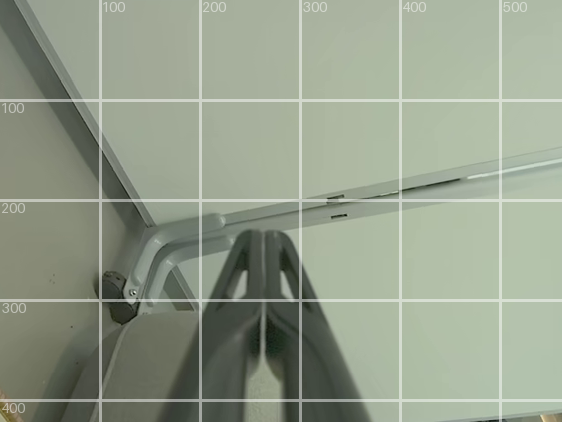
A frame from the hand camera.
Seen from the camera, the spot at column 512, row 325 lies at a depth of 1.173 m.
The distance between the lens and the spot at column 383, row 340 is 1.222 m.
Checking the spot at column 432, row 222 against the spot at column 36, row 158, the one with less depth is the spot at column 36, row 158.
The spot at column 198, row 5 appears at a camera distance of 0.694 m.
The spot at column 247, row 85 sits 0.780 m from the camera.
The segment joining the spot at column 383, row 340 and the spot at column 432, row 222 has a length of 0.416 m.
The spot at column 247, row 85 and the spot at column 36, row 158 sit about 0.392 m from each other.
